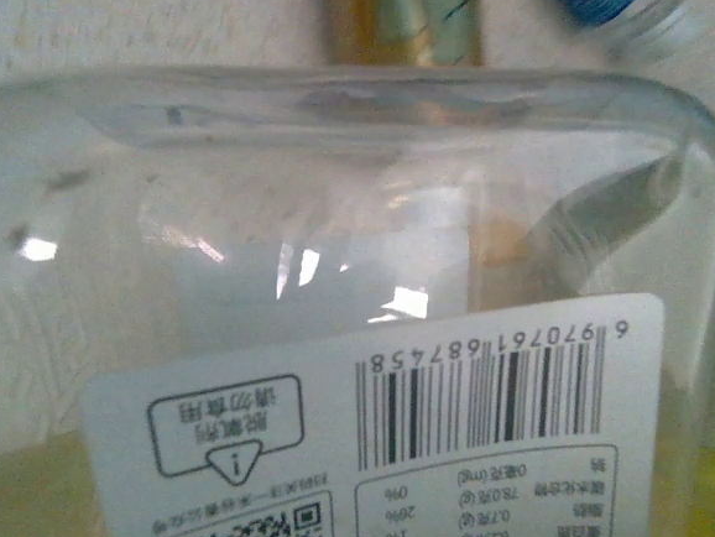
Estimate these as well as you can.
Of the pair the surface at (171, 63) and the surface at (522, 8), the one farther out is the surface at (522, 8).
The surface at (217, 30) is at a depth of 225mm.
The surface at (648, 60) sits 297mm from the camera.
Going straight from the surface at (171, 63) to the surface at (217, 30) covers 28mm.
